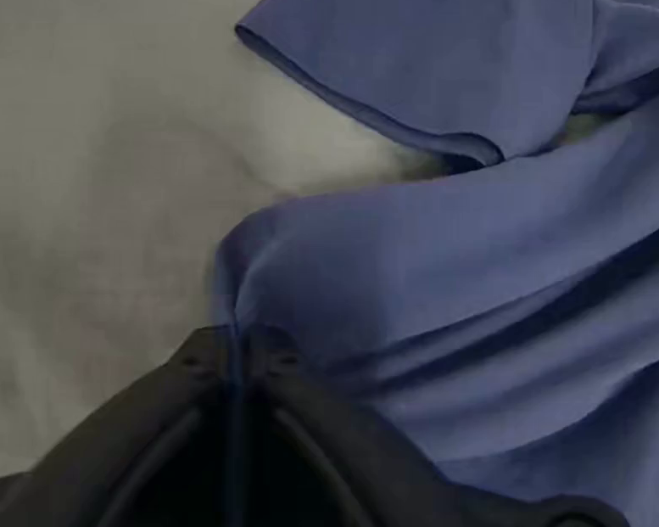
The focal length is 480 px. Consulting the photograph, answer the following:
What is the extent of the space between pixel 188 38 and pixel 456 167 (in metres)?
0.10

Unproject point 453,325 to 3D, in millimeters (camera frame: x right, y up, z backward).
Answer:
(39, -21, -153)

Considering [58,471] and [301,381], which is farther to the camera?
[301,381]

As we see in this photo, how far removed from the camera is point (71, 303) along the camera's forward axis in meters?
0.11

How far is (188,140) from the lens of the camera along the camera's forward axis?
132 mm

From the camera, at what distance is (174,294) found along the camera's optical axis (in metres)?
0.12

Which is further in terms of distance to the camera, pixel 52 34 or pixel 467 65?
pixel 467 65

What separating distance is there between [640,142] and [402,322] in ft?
0.44

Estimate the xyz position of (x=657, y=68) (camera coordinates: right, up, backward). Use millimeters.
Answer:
(166, 81, -191)

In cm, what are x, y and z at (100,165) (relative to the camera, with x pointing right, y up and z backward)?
(-6.4, 2.6, -12.3)

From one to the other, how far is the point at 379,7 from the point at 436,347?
0.397ft

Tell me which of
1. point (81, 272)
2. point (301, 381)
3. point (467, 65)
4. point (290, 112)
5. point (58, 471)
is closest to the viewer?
point (58, 471)

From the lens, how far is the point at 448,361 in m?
0.15

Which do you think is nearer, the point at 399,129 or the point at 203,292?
the point at 203,292

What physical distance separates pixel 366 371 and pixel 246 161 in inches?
2.84

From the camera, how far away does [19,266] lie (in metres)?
0.11

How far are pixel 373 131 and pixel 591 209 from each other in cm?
9.0

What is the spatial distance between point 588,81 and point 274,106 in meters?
0.14

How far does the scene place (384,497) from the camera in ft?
0.22

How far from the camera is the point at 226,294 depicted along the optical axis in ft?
0.41

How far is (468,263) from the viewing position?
0.15 meters

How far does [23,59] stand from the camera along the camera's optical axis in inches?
4.83

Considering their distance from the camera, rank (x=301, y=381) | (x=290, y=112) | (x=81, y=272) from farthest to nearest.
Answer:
(x=290, y=112)
(x=81, y=272)
(x=301, y=381)
